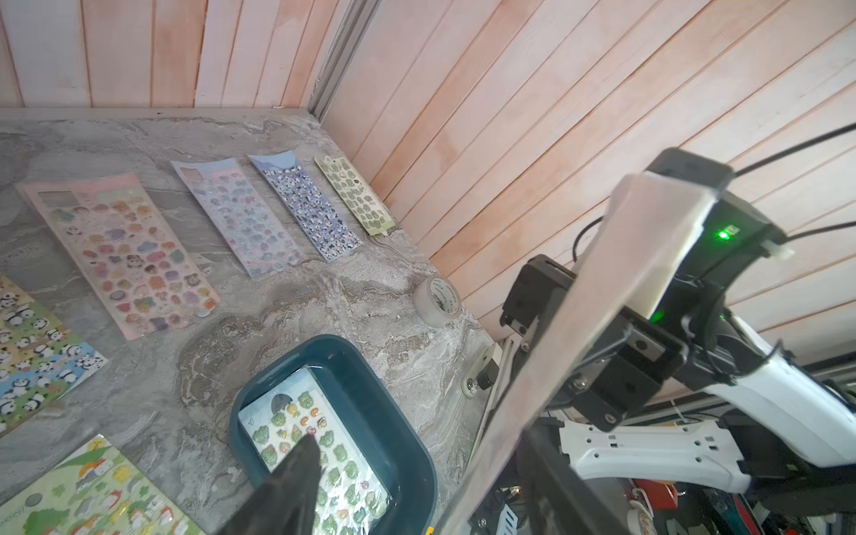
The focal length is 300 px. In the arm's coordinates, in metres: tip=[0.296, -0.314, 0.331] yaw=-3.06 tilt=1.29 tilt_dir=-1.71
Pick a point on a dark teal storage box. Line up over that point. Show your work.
Dark teal storage box: pixel (381, 431)
Where the gripper would land: (219, 526)
Offset right in the picture ≈ 0.155 m
Offset up in the picture ≈ 0.101 m
Picture right, in the arm's axes = (cos(yaw), sin(yaw)) = (cos(-3.06), sin(-3.06)) = (-0.997, -0.082)
Picture up, in the arm's axes = (-sin(yaw), cos(yaw)) = (0.082, -0.997)
Move = offset right × picture right + offset up × picture up = 0.155 × (-0.997, -0.082) + 0.101 × (0.082, -0.997) = (-0.146, -0.113) m
Target = tip + move = (0.296, -0.314) + (-0.146, -0.113) = (0.150, -0.427) m
Length of the move = √((-0.146)² + (-0.113)²) = 0.185 m
Lined up already (within 0.02 m)? 0.185 ≥ 0.02, so no
